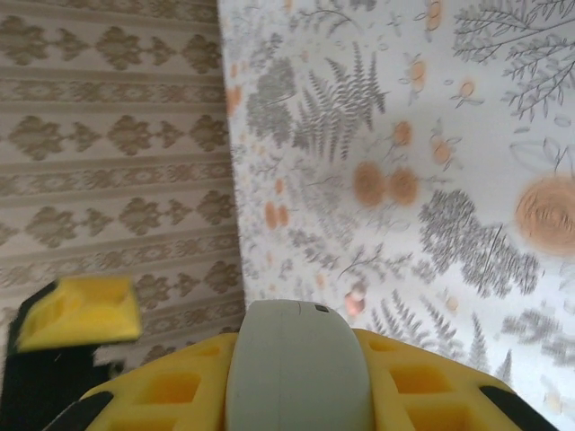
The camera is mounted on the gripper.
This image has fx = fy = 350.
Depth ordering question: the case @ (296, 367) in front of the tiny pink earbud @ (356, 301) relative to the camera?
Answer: Yep
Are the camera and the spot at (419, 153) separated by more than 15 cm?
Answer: Yep
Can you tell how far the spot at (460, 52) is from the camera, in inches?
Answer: Roughly 8.3 in.
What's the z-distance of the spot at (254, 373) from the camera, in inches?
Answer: I'd estimate 2.6 in.
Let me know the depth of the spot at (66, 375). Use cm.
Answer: Its depth is about 18.3 cm.
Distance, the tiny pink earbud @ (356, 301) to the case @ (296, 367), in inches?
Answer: That's roughly 11.2 in.
